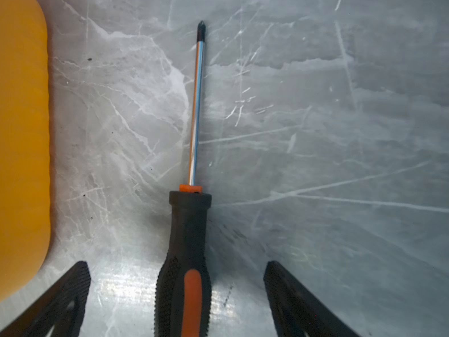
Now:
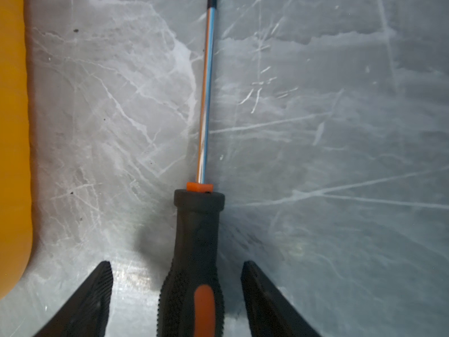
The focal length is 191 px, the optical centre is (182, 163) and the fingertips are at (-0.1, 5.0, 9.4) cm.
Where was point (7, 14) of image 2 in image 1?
[35, 48]
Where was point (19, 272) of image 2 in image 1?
[37, 265]
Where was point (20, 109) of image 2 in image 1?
[41, 124]
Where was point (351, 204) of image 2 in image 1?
[321, 203]
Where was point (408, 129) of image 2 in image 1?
[366, 138]
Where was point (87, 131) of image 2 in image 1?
[97, 142]
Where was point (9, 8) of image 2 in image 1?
[36, 43]
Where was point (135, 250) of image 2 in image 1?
[137, 245]
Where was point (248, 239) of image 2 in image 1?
[234, 234]
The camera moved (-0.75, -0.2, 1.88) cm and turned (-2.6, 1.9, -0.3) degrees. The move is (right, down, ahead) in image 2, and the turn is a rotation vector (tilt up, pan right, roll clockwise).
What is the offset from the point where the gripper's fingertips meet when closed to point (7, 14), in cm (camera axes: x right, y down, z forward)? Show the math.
Same point in image 1: (35, 48)
Lens distortion: small
With the camera's turn undone = (35, 48) rotated by (2.6, -1.9, 0.3) degrees = (21, 32)
Shift in y = 32 − 14 = 18 px
Pixels from centre = 32 − 163 = -131 px
Depth = (focal length × move down − pixels from centre × move ahead) ÷ shift = (191 × (-0.2) − (-131) × 1.88) ÷ 18 = (-38.2 − (-246.28)) ÷ 18 = 208.08 ÷ 18 = 11.6 cm
Right of the camera ≈ -10.7 cm
Down from the camera ≈ -8.5 cm
From the fingertips = (right, down, depth) − fingertips = (-10.7, -8.5, 11.6) − (-0.1, 5.0, 9.4) = (-10.6, -13.5, 2.2) cm
Between the fingers? no
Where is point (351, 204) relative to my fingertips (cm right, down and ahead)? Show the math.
Same point in image 1: (321, 203)
Lens distortion: small
With the camera's turn undone = (321, 203) rotated by (2.6, -1.9, 0.3) degrees = (310, 194)
Shift in x = 310 − 351 = -41 px
Pixels from centre = 310 − 182 = 128 px
Depth = (focal length × move right − pixels from centre × move ahead) ÷ shift = (191 × (-0.75) − 128 × 1.88) ÷ (-41) = (-143.25 − 240.64) ÷ (-41) = -383.89 ÷ (-41) = 9.4 cm
Right of the camera = (x − centre x) × depth ÷ focal length = (351 − 182) × 9.4 ÷ 191 = 8.3 cm
Down from the camera = (y − centre y) × depth ÷ focal length = (204 − 163) × 9.4 ÷ 191 = 2.0 cm
From the fingertips = (right, down, depth) − fingertips = (8.3, 2.0, 9.4) − (-0.1, 5.0, 9.4) = (8.4, -3.0, 0.0) cm
Between the fingers? no
